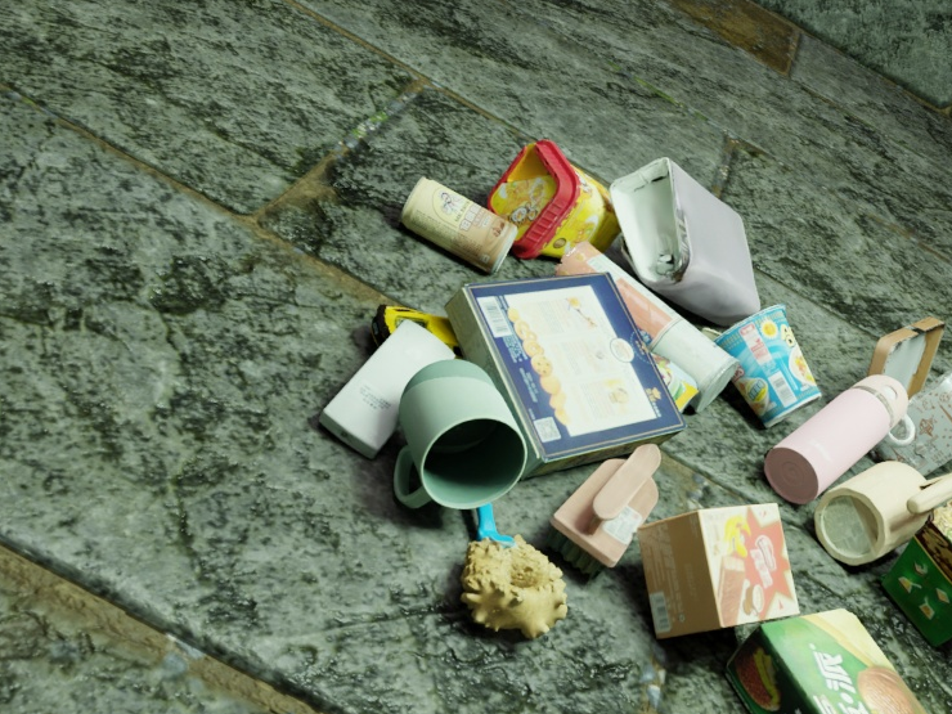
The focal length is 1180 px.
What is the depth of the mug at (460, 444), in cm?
93.1
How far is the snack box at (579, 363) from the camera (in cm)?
109.1
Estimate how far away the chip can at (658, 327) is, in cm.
126.3
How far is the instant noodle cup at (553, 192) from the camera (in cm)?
135.1
